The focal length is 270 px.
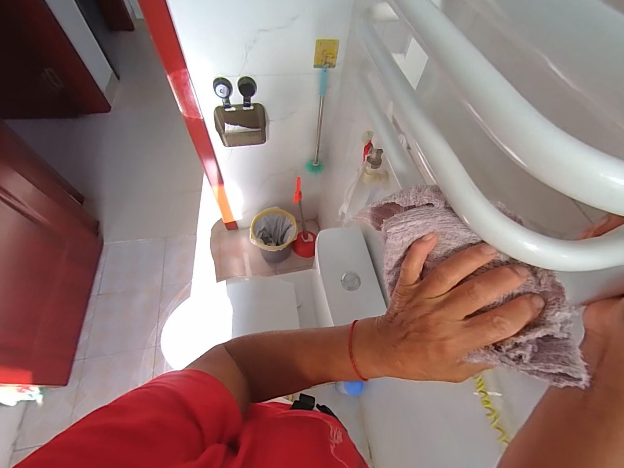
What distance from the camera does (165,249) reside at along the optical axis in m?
1.57

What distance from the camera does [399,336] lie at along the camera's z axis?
24.2cm

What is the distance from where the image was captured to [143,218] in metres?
1.71

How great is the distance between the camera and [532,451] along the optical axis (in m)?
0.23

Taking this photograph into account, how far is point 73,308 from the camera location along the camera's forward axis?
126.4 cm

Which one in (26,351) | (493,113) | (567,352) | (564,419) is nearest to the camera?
(493,113)

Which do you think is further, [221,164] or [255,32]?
[221,164]

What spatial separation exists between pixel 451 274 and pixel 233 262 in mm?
1459

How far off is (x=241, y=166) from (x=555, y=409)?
123.4cm

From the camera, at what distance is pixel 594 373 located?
0.682ft

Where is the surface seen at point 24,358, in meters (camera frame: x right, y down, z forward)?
(-1.136, 0.493, 1.065)

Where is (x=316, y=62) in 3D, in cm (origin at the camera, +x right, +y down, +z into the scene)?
(1.5, -57.0, 89.5)

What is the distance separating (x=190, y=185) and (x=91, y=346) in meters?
1.02

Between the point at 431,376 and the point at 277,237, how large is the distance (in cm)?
136.9

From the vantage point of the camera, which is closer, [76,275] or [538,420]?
[538,420]

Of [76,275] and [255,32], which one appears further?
[76,275]

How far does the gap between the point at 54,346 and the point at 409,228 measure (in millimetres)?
1610

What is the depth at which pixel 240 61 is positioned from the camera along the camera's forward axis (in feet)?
2.83

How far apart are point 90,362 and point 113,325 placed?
0.18m

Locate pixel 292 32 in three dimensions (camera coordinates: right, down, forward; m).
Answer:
(-0.058, -0.601, 0.803)

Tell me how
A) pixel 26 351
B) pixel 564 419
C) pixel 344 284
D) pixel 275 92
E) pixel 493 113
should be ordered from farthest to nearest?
pixel 26 351 > pixel 275 92 > pixel 344 284 > pixel 564 419 > pixel 493 113

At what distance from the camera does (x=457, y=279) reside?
0.713 feet

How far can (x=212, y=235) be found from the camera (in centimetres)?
163.3
